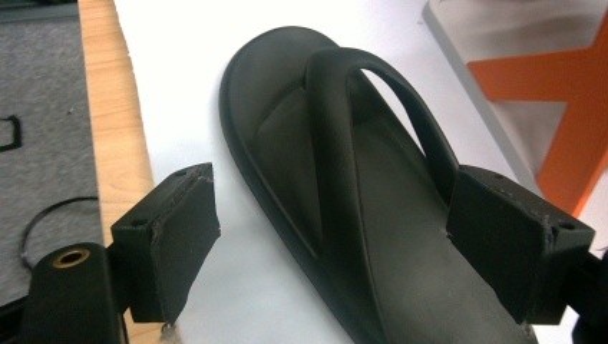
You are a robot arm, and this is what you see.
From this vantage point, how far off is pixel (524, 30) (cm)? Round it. Approximately 29 centimeters.
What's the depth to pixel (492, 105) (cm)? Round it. Its depth is about 25 centimeters.
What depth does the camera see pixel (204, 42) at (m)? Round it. 0.25 meters from the camera.
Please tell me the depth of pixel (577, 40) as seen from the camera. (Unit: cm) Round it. Approximately 29 centimeters.
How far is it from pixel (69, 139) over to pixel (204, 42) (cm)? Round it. Straight line: 91 centimeters.
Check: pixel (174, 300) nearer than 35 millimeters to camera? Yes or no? No.
